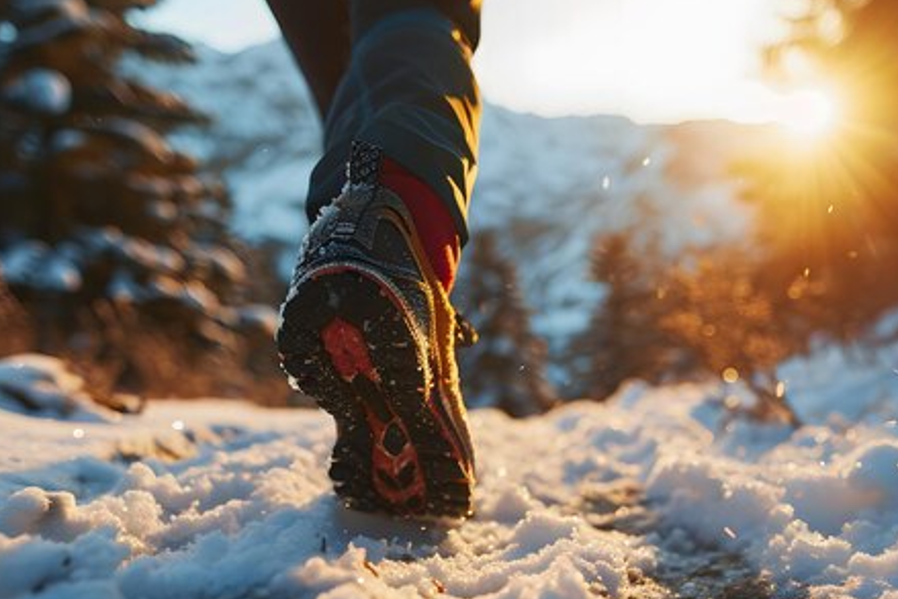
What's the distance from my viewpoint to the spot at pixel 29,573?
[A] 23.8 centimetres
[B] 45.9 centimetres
[B] 45.9 centimetres

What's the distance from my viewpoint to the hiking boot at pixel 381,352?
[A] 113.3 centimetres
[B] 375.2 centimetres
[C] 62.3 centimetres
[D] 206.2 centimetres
[C] 62.3 centimetres

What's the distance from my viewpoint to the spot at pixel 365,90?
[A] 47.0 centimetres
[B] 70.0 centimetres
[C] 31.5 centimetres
[B] 70.0 centimetres

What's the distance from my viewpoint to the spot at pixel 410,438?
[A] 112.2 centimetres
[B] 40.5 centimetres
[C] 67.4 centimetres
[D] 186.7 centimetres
[C] 67.4 centimetres

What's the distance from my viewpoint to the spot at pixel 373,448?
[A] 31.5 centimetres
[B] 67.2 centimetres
[B] 67.2 centimetres

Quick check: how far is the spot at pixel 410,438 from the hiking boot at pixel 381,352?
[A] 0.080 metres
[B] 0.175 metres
[A] 0.080 metres

